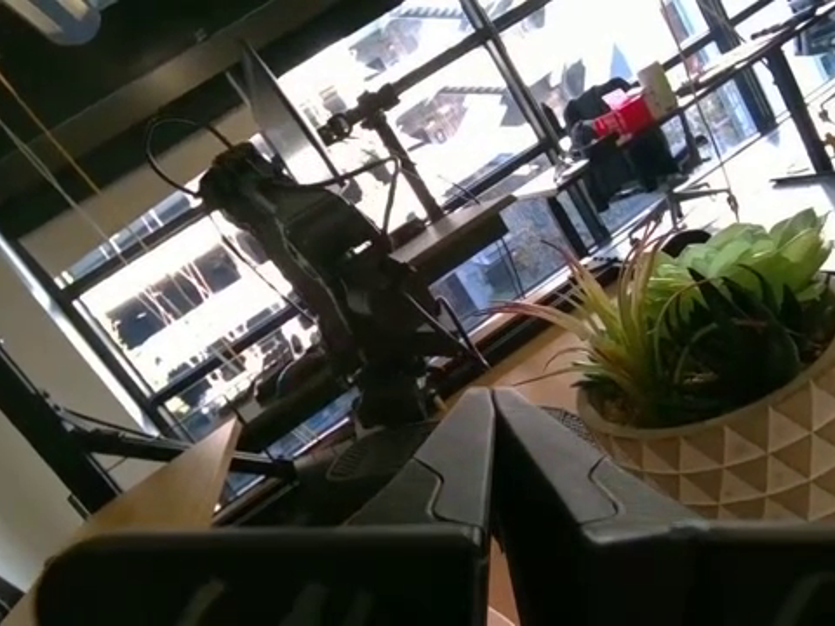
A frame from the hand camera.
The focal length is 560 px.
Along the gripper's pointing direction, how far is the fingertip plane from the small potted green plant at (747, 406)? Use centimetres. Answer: approximately 9.6 centimetres
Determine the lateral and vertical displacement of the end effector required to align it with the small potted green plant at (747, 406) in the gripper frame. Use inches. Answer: 4.2 inches right, then 2.1 inches down
